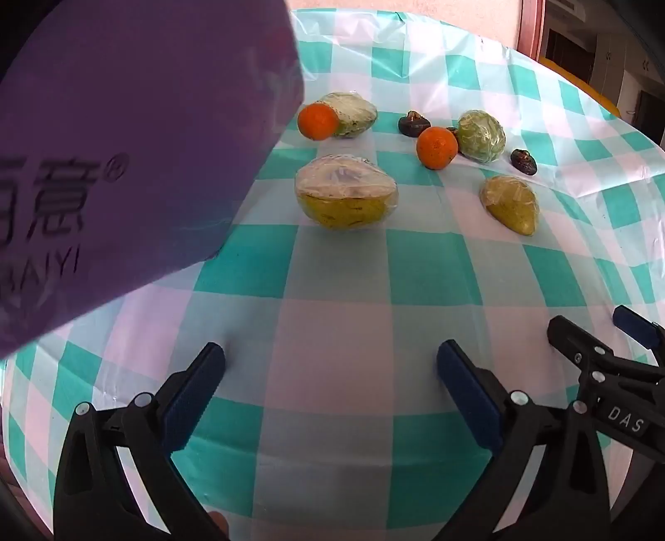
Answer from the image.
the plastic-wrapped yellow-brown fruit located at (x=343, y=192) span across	57 mm
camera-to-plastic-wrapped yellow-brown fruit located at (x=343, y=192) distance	131 mm
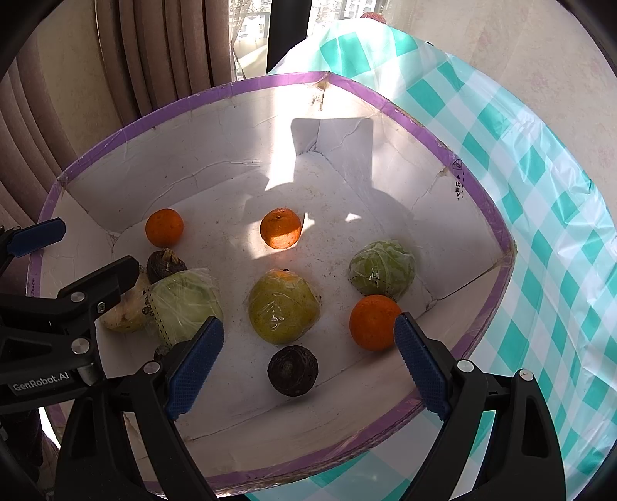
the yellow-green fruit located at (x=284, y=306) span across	56 mm
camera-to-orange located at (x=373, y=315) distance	170 mm
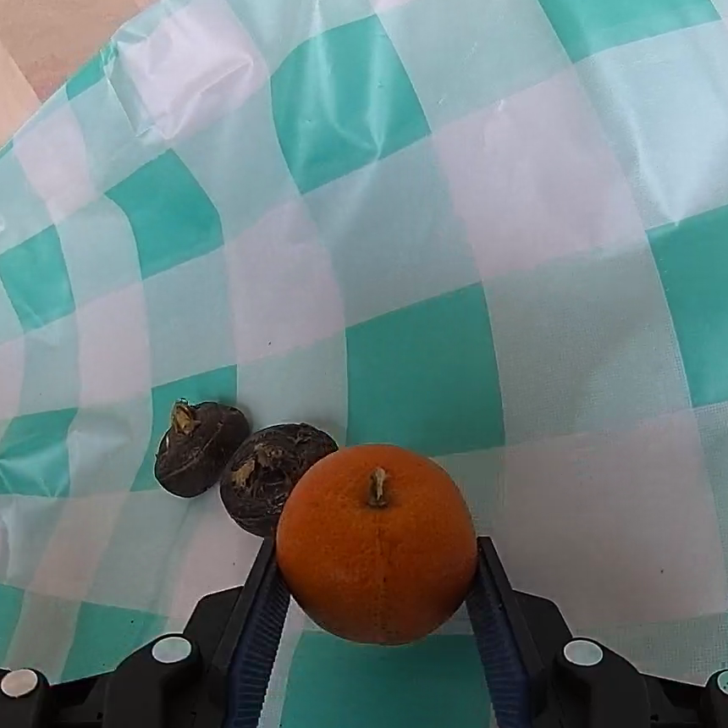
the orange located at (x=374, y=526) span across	41 mm
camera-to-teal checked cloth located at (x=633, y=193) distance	132 mm
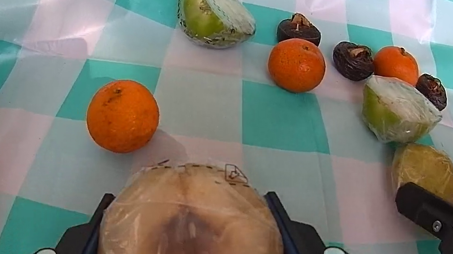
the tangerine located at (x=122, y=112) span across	35 mm
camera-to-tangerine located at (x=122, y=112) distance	134 mm
